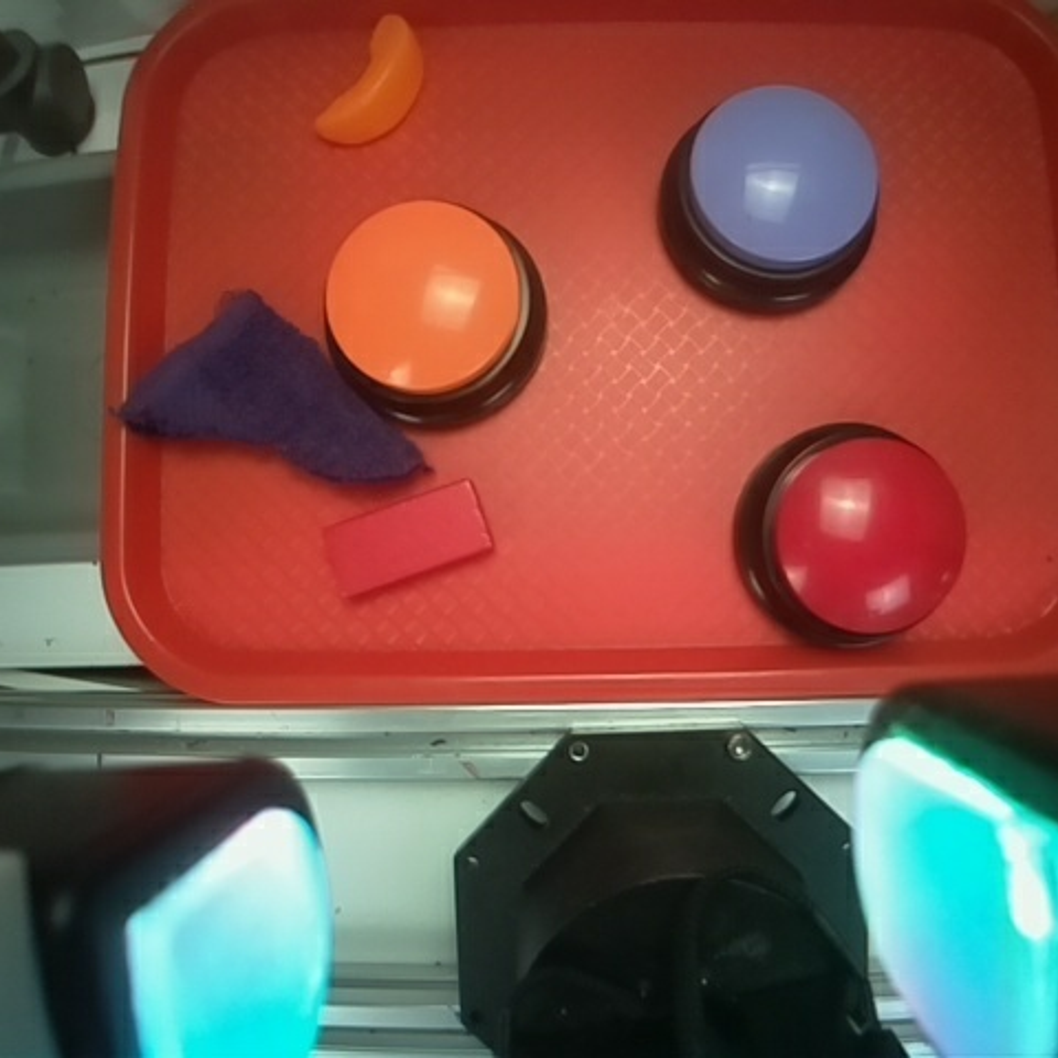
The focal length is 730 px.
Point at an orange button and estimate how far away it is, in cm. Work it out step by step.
Location: (422, 285)
Edges: (327, 297), (521, 297)
Span in pixels = 521 − 327 = 194 px
Real span ≈ 7.2 cm
Depth = focal length × real span / span in pixels = 730 × 7.2 / 194 = 27.1 cm
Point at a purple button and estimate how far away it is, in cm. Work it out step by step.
Location: (783, 170)
Edges: (691, 178), (878, 178)
Span in pixels = 878 − 691 = 187 px
Real span ≈ 7.2 cm
Depth = focal length × real span / span in pixels = 730 × 7.2 / 187 = 28.1 cm
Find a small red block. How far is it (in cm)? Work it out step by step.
Location: (422, 534)
Edges: (330, 564), (481, 514)
Span in pixels = √((481 − 330)² + (564 − 514)²) = 159 px
Real span ≈ 6.4 cm
Depth = focal length × real span / span in pixels = 730 × 6.4 / 159 = 29.4 cm
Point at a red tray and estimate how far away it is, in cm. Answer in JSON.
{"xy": [970, 340], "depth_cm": 30.1}
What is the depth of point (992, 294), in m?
0.302
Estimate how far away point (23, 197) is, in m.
0.314
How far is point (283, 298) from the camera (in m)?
0.302
